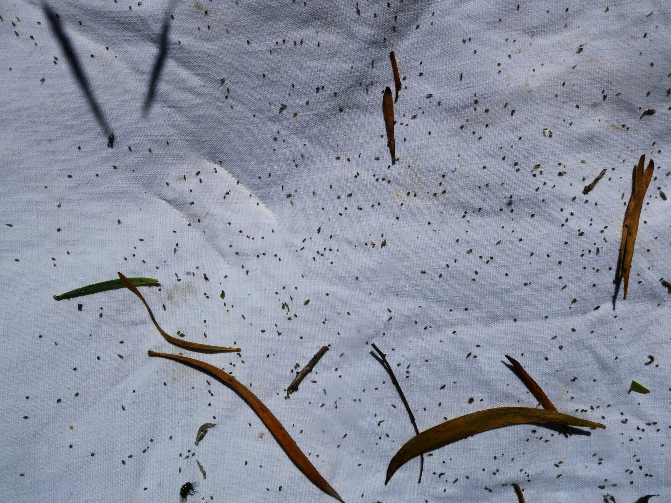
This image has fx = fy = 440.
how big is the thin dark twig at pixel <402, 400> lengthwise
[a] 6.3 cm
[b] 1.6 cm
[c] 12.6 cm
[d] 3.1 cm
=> [a]
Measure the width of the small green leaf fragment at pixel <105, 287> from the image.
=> 0.4 cm
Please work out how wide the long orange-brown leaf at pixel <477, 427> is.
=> 0.8 cm
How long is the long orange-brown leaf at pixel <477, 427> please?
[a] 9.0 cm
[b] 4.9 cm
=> [a]
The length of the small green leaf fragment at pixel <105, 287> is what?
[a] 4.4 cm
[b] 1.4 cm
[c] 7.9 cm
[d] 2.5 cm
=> [a]
